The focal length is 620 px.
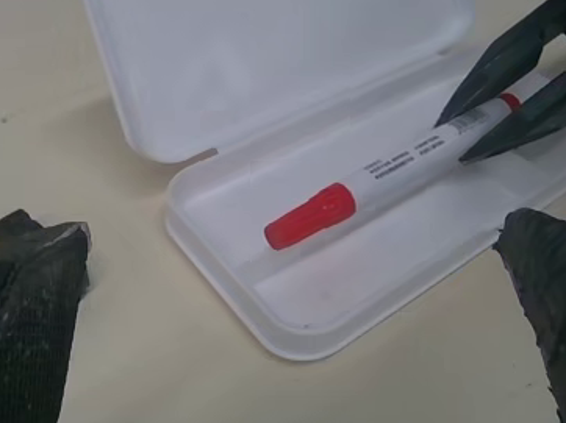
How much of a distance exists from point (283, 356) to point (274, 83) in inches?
4.63

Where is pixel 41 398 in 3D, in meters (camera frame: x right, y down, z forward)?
(-0.031, 0.024, 0.078)

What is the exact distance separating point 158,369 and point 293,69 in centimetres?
13.9

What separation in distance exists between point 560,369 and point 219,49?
188 mm

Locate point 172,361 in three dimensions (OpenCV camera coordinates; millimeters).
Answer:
(-36, 49, 200)

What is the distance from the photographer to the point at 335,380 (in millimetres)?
202

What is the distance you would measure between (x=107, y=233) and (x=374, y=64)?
14.9 centimetres

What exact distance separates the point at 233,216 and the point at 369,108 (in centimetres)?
9.1

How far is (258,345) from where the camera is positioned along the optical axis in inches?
8.15

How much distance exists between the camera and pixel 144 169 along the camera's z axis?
0.843 ft

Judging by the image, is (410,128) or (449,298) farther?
(410,128)

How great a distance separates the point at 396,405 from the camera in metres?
0.20

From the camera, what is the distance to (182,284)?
22.0cm

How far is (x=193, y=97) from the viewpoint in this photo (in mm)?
240

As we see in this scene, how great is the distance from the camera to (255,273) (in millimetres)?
223

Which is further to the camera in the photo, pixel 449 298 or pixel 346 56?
pixel 346 56

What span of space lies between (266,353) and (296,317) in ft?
0.05

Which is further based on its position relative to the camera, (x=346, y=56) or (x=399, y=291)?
(x=346, y=56)

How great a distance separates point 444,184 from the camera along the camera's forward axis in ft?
0.87

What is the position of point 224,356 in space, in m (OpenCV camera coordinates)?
(-0.019, 0.048, 0.203)

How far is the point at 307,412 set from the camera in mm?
194
